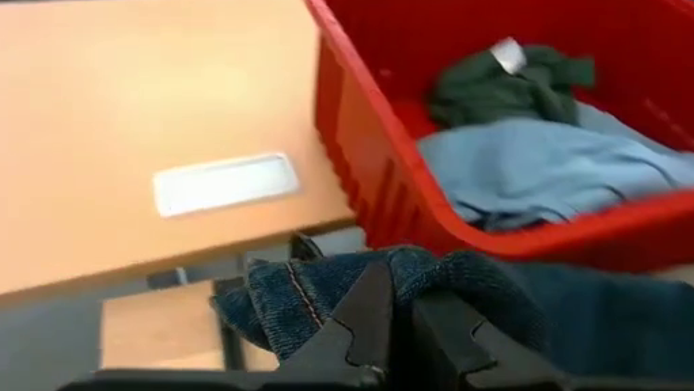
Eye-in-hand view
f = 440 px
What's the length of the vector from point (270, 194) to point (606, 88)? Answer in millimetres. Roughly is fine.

617mm

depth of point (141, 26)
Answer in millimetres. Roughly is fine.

823mm

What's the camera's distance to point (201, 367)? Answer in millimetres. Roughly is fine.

435mm

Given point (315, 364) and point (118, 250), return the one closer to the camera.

point (315, 364)

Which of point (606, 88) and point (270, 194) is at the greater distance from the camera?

point (606, 88)

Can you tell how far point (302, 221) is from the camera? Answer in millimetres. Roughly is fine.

545mm

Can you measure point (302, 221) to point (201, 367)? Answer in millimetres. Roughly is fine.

200mm

